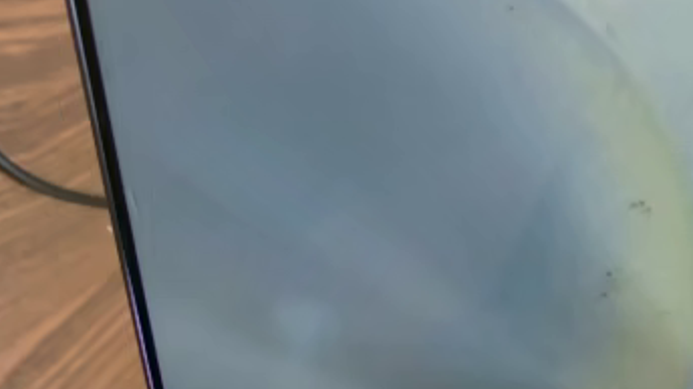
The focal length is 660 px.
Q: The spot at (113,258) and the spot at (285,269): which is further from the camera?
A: the spot at (113,258)
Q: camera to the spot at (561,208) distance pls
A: roughly 74 millimeters
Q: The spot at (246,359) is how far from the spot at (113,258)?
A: roughly 256 millimeters
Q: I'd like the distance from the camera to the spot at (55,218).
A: roughly 290 millimeters
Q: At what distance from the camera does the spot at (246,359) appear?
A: roughly 86 millimeters
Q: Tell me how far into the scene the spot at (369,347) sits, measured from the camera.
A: roughly 84 millimeters
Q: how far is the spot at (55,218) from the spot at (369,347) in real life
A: roughly 241 millimeters
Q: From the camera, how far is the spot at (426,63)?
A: roughly 70 millimeters
